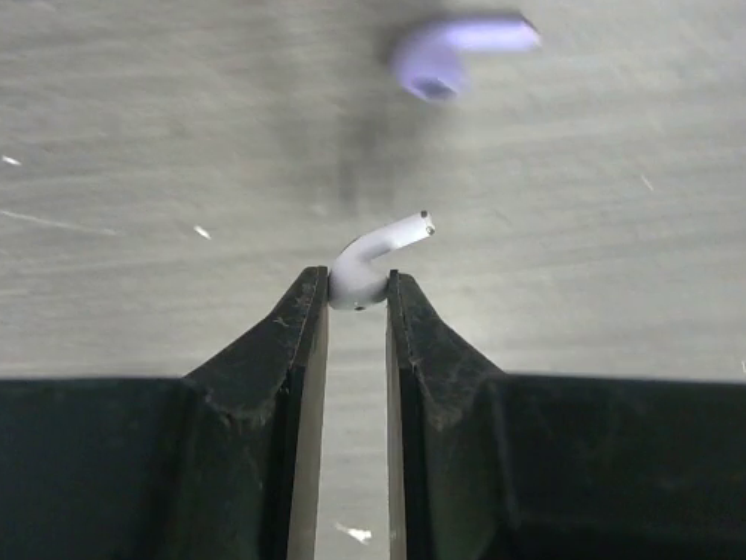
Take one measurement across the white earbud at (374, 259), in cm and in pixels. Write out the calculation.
Real size ≈ 2.9 cm
Endpoints: (337, 309), (406, 217)
Size in pixels = √((406 − 337)² + (309 − 217)²) = 115 px
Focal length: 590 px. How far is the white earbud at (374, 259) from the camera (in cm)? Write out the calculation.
Depth = focal length × real size ÷ size in pixels = 590 × 2.9 ÷ 115 = 14.9 cm
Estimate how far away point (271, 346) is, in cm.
9.2
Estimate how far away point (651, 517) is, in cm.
3.0
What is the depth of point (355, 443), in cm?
23.6
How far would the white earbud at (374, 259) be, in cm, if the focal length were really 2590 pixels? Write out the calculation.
Depth = focal length × real size ÷ size in pixels = 2590 × 2.9 ÷ 115 = 65.3 cm
